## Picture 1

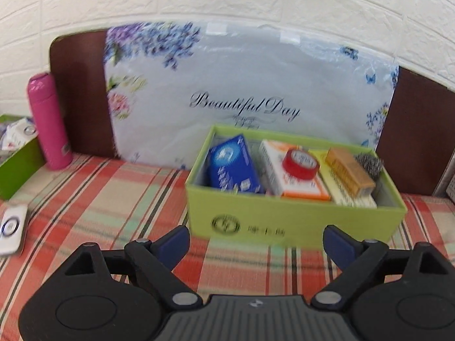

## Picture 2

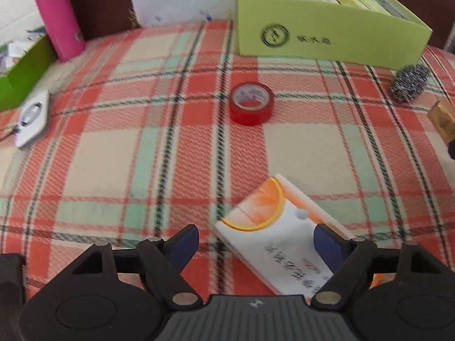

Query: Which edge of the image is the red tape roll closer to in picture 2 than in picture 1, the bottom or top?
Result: Top.
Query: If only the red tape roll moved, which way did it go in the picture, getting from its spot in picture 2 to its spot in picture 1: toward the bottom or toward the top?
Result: Toward the bottom.
